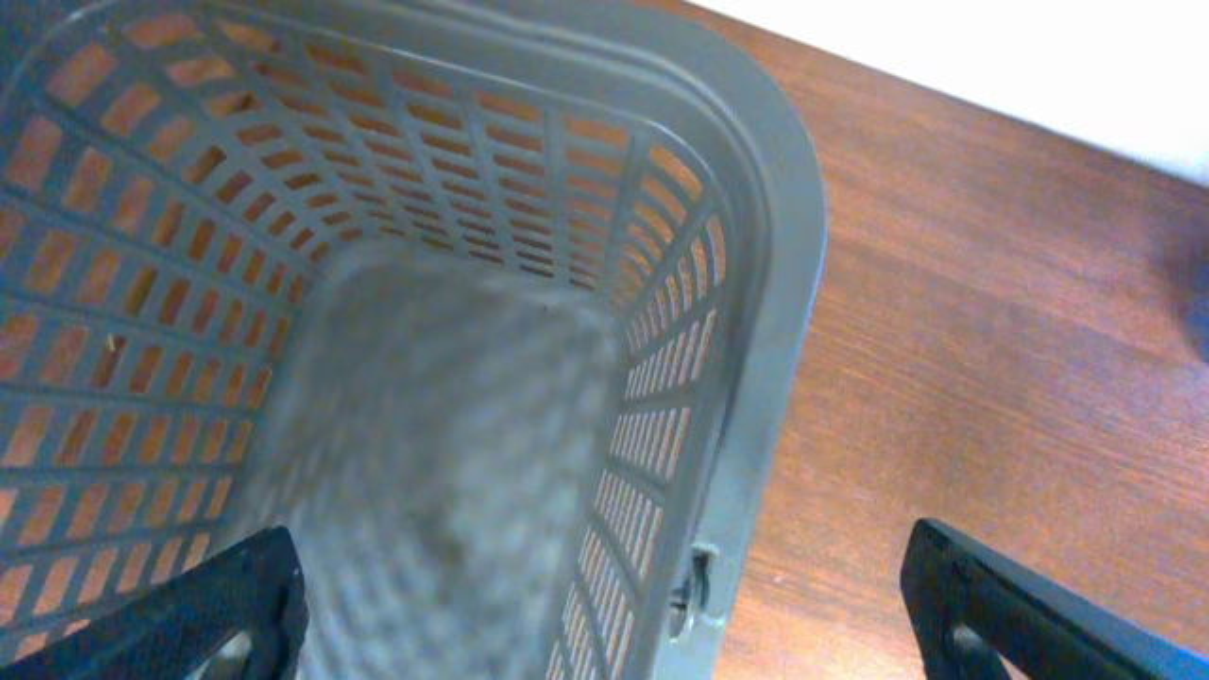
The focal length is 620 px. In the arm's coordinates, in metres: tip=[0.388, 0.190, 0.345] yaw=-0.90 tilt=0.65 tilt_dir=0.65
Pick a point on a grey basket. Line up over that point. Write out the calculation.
Grey basket: at (412, 235)
Where the gripper would land: (597, 484)
Offset right in the picture ≈ -0.128 m
Offset up in the picture ≈ 0.167 m
Picture right, in the arm's axes = (cos(yaw), sin(yaw)) = (cos(-0.90), sin(-0.90)) = (0.622, -0.783)
Picture up, in the arm's axes = (-sin(yaw), cos(yaw)) = (0.783, 0.622)
Move = offset right × picture right + offset up × picture up = -0.128 × (0.622, -0.783) + 0.167 × (0.783, 0.622) = (0.051, 0.204) m
Target = tip + move = (0.388, 0.190) + (0.051, 0.204) = (0.439, 0.394) m
Length of the move = √(0.051² + 0.204²) = 0.210 m
Already lined up (within 0.02 m)? 0.210 ≥ 0.02, so no
